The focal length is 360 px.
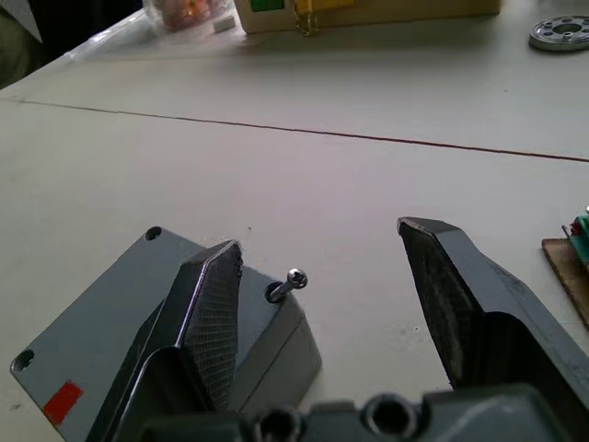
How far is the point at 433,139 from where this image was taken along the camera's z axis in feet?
0.74

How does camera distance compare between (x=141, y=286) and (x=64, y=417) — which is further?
(x=141, y=286)

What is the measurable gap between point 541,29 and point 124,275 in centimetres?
31.6

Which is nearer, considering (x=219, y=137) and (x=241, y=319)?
(x=241, y=319)

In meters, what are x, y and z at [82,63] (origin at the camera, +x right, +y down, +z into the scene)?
(-0.333, -0.240, 0.550)

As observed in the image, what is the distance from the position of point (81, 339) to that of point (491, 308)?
0.411ft

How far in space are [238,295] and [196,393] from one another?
4.8 cm

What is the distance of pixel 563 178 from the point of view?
0.18 meters

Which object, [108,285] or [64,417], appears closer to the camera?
[64,417]

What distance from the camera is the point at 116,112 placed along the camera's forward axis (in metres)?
0.38

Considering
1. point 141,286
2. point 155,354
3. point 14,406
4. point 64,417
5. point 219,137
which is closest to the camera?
point 155,354

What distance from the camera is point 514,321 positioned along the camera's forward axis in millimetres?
60

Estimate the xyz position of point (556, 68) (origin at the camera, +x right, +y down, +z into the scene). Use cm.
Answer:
(17.4, -10.1, 23.9)

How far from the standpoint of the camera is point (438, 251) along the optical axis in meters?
0.07

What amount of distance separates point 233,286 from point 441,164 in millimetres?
154

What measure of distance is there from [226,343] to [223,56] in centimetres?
39.2

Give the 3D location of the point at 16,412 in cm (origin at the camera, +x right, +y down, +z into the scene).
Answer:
(-13.5, 9.3, 17.1)

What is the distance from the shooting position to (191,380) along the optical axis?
0.210ft

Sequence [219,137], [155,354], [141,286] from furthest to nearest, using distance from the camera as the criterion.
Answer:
1. [219,137]
2. [141,286]
3. [155,354]

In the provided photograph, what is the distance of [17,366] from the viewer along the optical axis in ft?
0.39

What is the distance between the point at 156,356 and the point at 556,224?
0.587ft

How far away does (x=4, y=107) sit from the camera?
0.51 meters

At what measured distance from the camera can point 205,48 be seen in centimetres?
44.6
